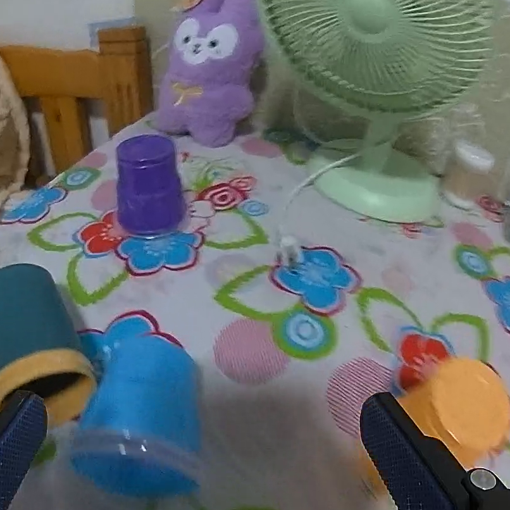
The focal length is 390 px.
Farther one, the green desk fan or the orange cup @ (459, 410)?
A) the green desk fan
B) the orange cup
Answer: A)
Tell me how long the purple cup @ (147, 195) is, end to end.
A) 38 mm
B) 143 mm
C) 59 mm
D) 92 mm
Answer: D)
For the purple cup @ (147, 195) and the blue cup @ (143, 416), which is farther from the camera?
A) the purple cup
B) the blue cup
Answer: A)
Would the purple cup @ (147, 195) make it through a 30 mm-wide passage?
A) Yes
B) No
Answer: B)
